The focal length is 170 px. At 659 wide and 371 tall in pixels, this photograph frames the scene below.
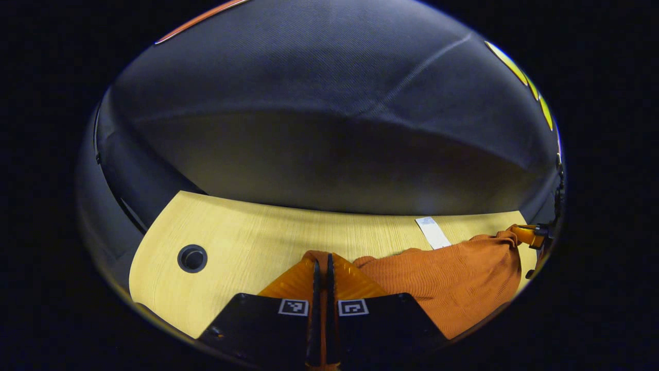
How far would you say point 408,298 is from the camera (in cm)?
6.0

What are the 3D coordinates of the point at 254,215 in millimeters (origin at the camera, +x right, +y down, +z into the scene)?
(-132, 53, 271)

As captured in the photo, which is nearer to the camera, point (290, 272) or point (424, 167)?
point (290, 272)

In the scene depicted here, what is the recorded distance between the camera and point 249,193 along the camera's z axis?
10.12 inches

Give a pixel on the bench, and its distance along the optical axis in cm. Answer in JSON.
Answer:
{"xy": [247, 242], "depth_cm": 22.8}

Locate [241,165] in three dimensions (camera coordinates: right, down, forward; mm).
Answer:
(-112, -35, 192)

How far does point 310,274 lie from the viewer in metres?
0.106

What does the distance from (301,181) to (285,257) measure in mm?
129

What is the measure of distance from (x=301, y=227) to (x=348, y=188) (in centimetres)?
11.1

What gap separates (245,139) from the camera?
154 millimetres

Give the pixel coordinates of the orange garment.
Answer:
(452,278)

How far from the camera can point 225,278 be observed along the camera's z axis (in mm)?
172

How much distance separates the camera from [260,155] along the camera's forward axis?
0.576ft

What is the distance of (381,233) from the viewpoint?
0.263 m

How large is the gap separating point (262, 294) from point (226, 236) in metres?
0.205

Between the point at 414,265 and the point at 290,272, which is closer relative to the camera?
the point at 290,272

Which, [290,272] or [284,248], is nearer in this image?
[290,272]

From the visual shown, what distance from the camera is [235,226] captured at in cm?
24.7
